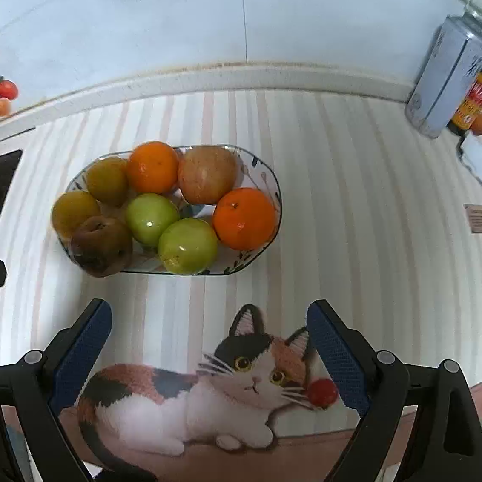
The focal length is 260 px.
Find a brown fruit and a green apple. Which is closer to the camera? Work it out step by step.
Brown fruit: pixel (208, 170), depth ≈ 25.5 cm
Green apple: pixel (187, 246), depth ≈ 23.2 cm
Compare the depths: 23.2 < 25.5
Closer: green apple
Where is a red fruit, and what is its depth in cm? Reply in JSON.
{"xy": [322, 393], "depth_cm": 22.0}
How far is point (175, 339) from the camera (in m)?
0.263
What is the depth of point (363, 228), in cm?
27.7
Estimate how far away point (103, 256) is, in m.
0.230
